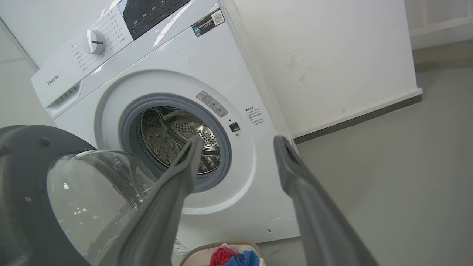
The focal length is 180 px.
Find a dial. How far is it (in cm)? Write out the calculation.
Location: (92, 41)
Edge pixels: (90, 53), (96, 30)
Size in pixels = sqrt((96 - 90)^2 + (53 - 30)^2) = 24 px
Real size: about 5.5 cm
Distance = focal length * real size / size in pixels = 180 * 5.5 / 24 = 41.2 cm
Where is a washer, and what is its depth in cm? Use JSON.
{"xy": [171, 87], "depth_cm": 44.9}
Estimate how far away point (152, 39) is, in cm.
39.2
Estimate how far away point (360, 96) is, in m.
0.938
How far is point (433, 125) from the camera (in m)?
0.747
